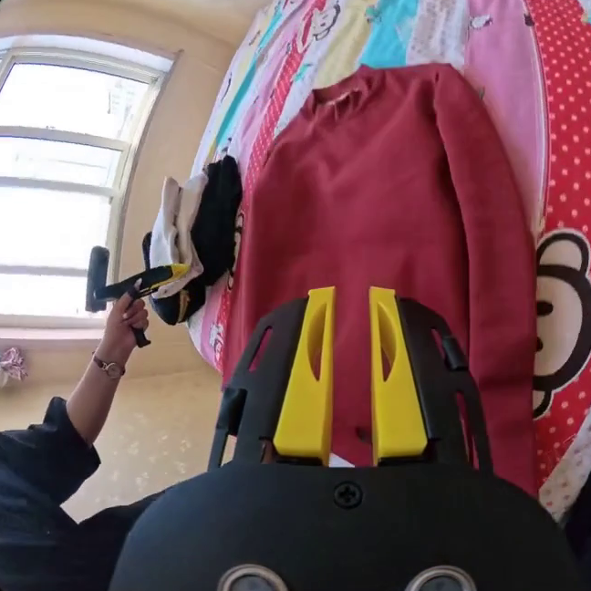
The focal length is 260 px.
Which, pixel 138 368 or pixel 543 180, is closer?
pixel 543 180

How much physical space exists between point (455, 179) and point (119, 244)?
5.834ft

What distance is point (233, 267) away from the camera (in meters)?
0.723

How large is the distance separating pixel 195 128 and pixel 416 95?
1.656 meters

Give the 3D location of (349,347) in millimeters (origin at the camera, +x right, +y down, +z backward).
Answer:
(80, 78, -373)

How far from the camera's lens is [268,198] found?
499 mm

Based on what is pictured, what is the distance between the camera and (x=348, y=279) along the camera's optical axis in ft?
1.259

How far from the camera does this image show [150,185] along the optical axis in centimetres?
142.3

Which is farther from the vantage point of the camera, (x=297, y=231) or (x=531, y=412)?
(x=297, y=231)

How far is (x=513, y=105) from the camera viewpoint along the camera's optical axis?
0.192 metres

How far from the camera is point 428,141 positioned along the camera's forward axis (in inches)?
11.05

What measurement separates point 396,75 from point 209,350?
2.878ft

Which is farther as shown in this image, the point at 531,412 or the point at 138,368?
the point at 138,368

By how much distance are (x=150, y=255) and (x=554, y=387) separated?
0.967 meters

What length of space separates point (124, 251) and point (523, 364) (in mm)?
1877

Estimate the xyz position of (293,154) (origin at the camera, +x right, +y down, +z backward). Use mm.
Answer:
(-14, -291, -487)

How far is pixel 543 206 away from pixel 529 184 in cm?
3.2

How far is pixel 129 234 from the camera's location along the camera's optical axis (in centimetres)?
144.2

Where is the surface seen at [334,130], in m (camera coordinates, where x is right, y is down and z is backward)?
(0.064, -0.321, -0.435)

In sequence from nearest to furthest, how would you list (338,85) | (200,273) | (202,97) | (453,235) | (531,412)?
1. (531,412)
2. (453,235)
3. (338,85)
4. (200,273)
5. (202,97)

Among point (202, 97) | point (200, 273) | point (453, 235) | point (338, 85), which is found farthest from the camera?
point (202, 97)

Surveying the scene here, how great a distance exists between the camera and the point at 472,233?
0.225 meters

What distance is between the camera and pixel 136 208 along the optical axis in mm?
1419
